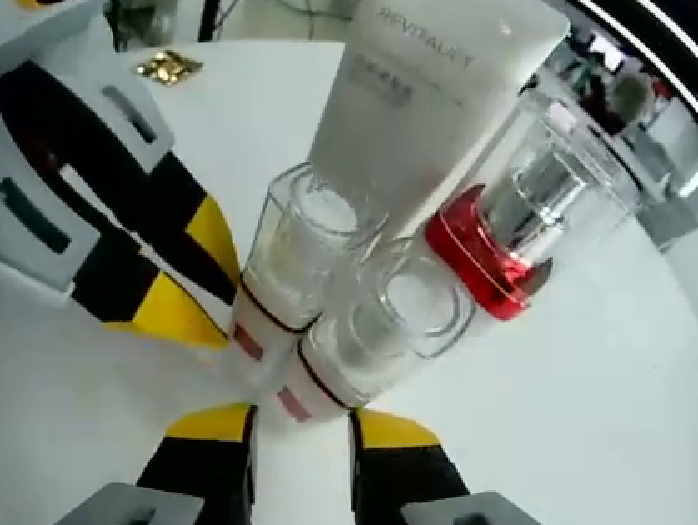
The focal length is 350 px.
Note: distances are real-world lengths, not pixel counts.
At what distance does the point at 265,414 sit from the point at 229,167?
178mm

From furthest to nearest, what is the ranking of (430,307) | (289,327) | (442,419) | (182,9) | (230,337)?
(182,9), (442,419), (230,337), (289,327), (430,307)

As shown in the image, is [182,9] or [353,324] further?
[182,9]

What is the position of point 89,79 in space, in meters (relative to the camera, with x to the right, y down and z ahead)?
(-0.081, -0.058, 0.078)

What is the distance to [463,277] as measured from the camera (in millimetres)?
87

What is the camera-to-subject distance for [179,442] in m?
0.074

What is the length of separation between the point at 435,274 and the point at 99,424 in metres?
0.158

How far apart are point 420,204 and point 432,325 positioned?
46 millimetres

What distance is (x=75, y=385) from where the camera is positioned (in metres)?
0.125

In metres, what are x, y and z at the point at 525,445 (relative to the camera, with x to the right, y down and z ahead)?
(0.132, 0.133, 0.209)

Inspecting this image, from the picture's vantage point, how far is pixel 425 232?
9.4 centimetres

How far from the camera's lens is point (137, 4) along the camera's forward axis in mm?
1358

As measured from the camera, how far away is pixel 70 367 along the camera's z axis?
128mm

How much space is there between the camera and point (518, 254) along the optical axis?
82 mm

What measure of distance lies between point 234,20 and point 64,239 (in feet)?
9.482

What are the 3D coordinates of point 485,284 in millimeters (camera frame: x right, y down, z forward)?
(35, 6, 85)

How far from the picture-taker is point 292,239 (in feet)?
0.282

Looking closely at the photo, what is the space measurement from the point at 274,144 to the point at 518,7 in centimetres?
24.7

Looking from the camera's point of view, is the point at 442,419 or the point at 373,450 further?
the point at 442,419

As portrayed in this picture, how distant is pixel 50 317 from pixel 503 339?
1.010 feet

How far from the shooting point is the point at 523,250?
0.081 metres

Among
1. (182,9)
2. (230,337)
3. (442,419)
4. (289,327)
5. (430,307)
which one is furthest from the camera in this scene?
(182,9)
